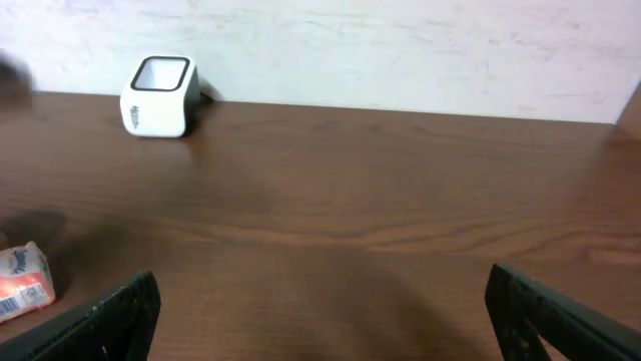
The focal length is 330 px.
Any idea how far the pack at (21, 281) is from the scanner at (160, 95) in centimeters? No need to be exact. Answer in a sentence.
In the real scene, the pack at (21, 281) and the scanner at (160, 95) are separated by 27 centimetres, point to point.
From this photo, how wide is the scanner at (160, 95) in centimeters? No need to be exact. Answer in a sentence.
Measured across, the scanner at (160, 95) comes to 11 centimetres.
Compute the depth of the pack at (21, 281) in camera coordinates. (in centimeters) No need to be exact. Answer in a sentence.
The camera is separated from the pack at (21, 281) by 23 centimetres.
